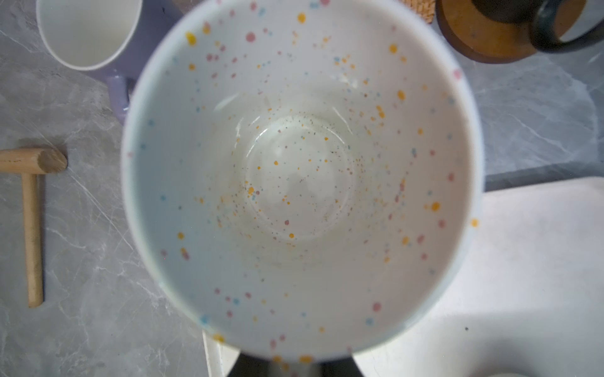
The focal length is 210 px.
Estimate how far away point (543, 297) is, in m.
0.18
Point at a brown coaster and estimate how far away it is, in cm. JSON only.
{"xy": [489, 41], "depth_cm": 17.9}
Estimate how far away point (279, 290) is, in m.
0.08
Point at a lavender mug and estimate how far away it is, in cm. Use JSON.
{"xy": [89, 24], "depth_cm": 17.6}
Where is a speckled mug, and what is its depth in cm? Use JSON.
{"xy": [303, 144], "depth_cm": 14.1}
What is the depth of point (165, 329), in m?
0.24
